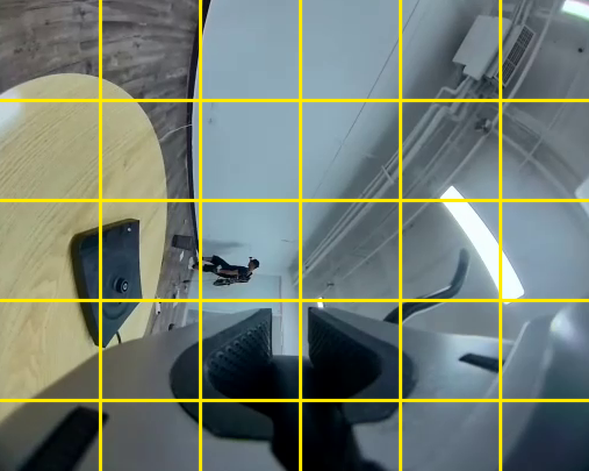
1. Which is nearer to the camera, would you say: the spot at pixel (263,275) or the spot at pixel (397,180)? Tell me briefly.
That's the spot at pixel (397,180).
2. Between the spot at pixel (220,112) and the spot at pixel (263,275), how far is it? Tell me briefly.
approx 4.25 meters
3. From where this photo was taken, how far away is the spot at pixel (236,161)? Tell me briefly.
About 2.56 meters.
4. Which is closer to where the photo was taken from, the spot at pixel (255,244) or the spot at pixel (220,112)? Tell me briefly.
The spot at pixel (220,112) is nearer the lens.
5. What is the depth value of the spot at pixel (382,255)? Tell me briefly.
Looks like 3.63 meters.
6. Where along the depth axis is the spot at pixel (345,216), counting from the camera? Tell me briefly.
I'd estimate 3.24 meters.
